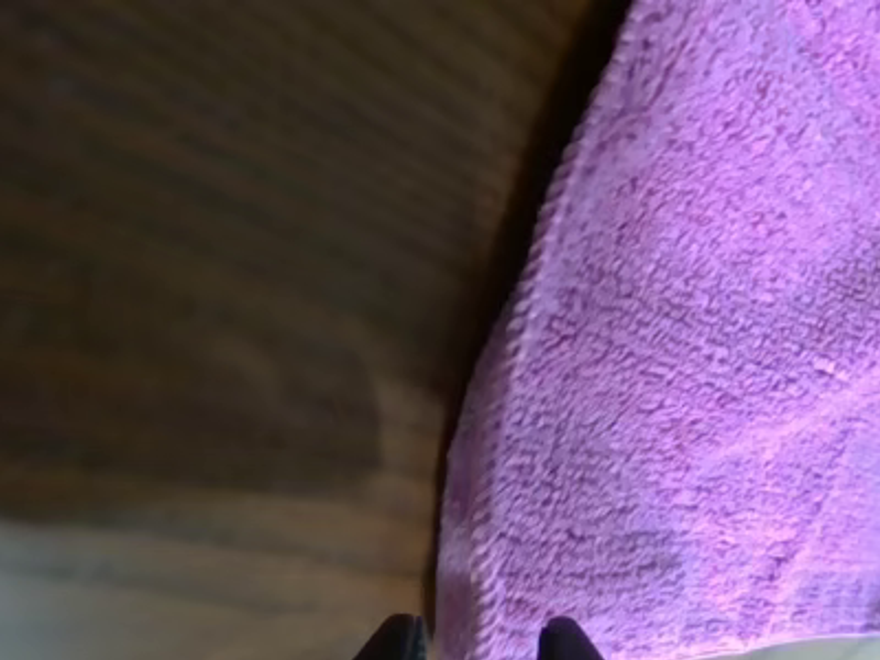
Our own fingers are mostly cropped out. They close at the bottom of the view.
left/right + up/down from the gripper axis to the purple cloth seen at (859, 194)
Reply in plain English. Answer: It's 83 mm right and 44 mm up.
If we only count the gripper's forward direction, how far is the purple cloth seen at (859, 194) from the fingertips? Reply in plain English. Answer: 85 mm.
